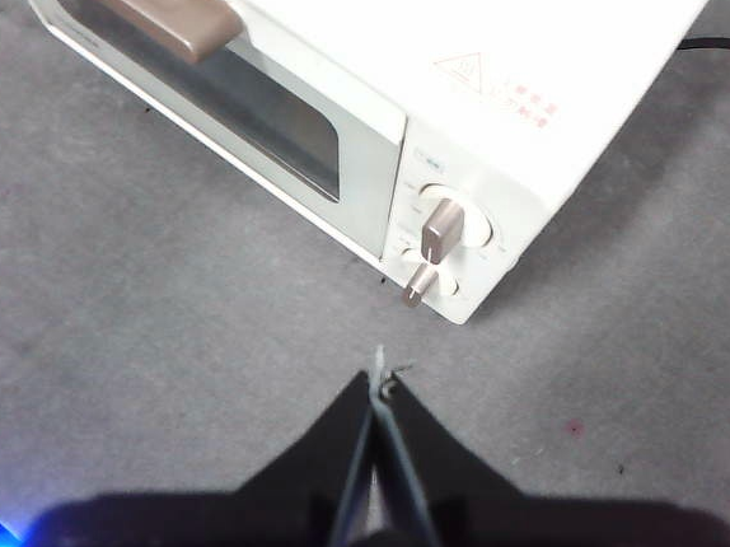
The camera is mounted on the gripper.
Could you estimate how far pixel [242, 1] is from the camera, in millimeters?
Approx. 225 millimeters.
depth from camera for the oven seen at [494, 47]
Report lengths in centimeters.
Approx. 21.5 centimeters.
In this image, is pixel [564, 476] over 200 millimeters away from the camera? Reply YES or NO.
YES.
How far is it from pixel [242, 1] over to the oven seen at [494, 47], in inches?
Approx. 3.9 inches.
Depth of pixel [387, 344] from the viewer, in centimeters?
Approx. 38.3 centimeters.
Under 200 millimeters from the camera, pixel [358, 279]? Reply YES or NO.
NO.
